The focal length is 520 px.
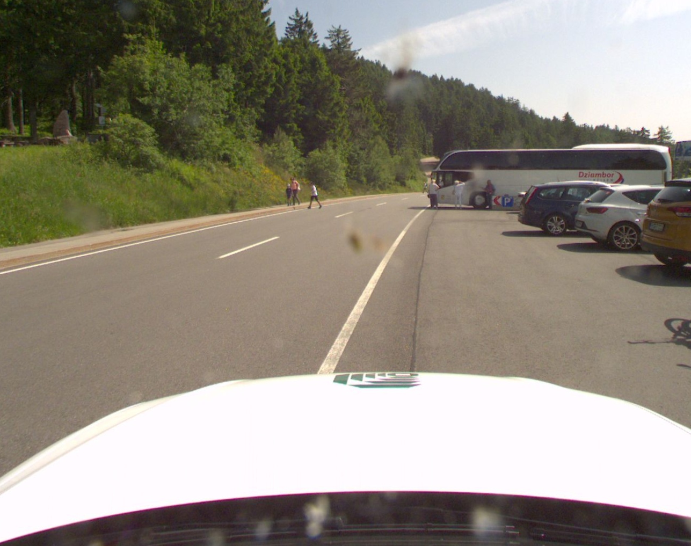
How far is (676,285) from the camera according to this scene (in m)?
7.37

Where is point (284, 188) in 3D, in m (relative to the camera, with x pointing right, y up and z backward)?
(-4.49, 6.13, -37.93)

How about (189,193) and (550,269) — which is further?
(189,193)

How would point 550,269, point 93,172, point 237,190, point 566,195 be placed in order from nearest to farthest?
point 550,269 < point 566,195 < point 93,172 < point 237,190

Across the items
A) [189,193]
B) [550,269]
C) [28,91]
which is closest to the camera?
[550,269]

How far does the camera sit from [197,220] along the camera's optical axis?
761 inches

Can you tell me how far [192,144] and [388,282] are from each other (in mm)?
22780

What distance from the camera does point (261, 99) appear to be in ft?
161

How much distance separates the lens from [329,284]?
7884 millimetres

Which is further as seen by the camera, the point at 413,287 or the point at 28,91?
the point at 28,91

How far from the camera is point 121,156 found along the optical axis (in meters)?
23.2

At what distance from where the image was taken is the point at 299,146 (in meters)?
53.4

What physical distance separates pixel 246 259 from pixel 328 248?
215 cm

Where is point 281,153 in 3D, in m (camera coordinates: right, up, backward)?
(-5.25, 9.52, -41.46)

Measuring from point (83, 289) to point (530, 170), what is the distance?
25.4 meters

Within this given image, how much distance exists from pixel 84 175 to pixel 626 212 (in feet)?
59.6

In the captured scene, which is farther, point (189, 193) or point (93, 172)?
point (189, 193)

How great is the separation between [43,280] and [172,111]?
736 inches

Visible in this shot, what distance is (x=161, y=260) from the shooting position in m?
10.5

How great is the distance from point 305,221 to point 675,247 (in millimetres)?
13566

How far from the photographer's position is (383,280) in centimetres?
801

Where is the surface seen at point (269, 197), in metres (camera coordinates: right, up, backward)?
(-4.90, 4.89, -33.65)

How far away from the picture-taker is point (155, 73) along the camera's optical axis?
27277 millimetres
